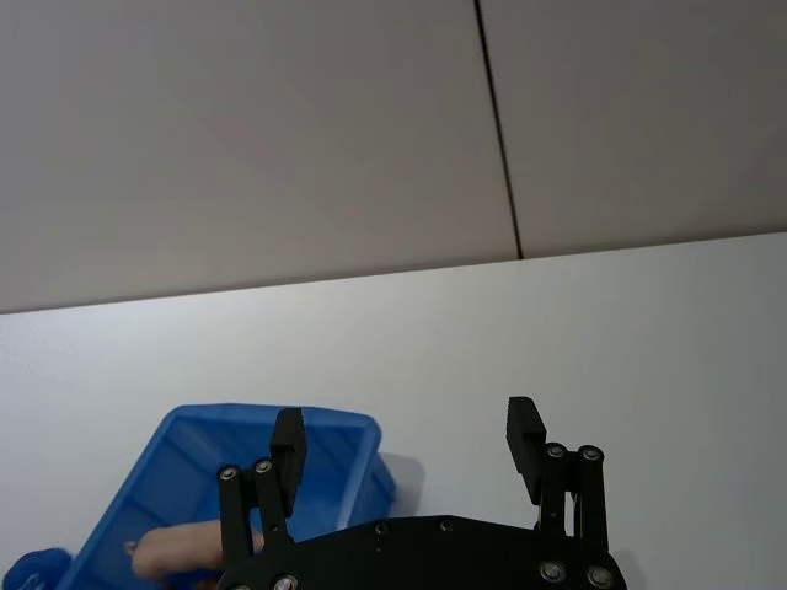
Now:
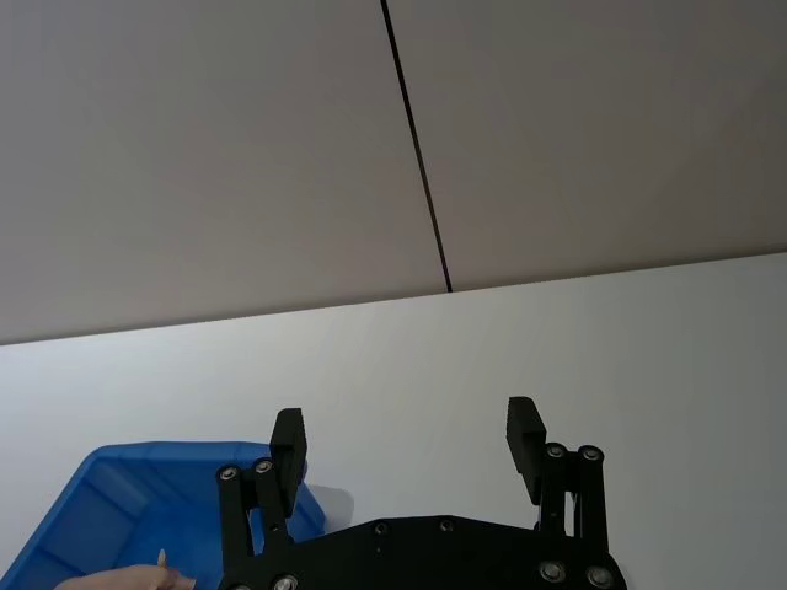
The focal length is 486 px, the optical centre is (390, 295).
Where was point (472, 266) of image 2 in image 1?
[547, 230]
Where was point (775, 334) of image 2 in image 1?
out of view
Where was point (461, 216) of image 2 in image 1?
[539, 179]
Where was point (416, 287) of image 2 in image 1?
[486, 253]
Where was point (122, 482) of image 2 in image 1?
[199, 441]
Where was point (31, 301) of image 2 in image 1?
[109, 265]
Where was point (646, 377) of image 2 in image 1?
[747, 355]
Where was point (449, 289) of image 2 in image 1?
[520, 256]
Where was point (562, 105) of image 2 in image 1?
[663, 49]
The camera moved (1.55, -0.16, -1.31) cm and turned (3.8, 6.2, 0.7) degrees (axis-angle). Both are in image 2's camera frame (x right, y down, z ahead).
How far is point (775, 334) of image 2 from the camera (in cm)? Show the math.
Match in image 1: out of view, so can't triangulate
Depth by eye ~ 36.3 cm
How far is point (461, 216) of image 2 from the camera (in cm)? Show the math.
Match in image 1: (539, 179)
Lens distortion: small
With the camera's turn undone = (539, 179) rotated by (-3.8, -6.2, -0.7) degrees = (480, 214)
Shift in x = 480 - 461 = 19 px
Pixels from centre = 480 - 390 = 90 px
Depth = (focal length * move right - pixels from centre * move ahead) / shift = (486 * 1.55 - 90 * (-1.31)) / 19 = (753.3 - (-117.9)) / 19 = 871.2 / 19 = 45.9 cm
